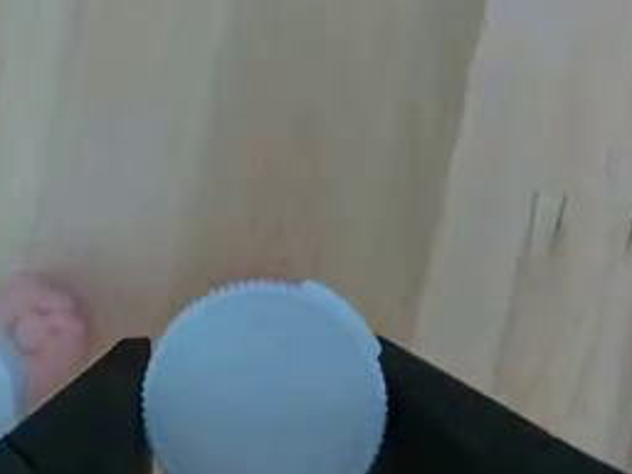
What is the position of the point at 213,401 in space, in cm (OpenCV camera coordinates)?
(-1.1, 1.8, 8.5)

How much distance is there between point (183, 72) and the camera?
0.147 metres

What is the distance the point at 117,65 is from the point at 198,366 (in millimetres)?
80

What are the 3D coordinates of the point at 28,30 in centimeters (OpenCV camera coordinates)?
(-5.4, -3.9, 14.3)

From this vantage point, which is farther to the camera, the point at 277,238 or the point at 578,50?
the point at 578,50

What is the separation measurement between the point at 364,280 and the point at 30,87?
7.2 cm

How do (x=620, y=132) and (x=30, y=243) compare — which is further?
(x=620, y=132)

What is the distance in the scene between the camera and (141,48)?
14.6 centimetres

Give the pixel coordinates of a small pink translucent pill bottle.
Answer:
(265, 398)

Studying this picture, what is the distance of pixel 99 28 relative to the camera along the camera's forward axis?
14.5 centimetres

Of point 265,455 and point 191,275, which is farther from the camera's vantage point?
point 191,275

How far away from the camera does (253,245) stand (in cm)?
14.9

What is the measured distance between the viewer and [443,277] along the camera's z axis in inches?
11.99

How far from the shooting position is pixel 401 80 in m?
0.152

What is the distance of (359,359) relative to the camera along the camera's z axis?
88 millimetres

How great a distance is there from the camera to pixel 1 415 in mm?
86

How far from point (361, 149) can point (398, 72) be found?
0.051 feet

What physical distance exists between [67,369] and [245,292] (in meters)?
0.070
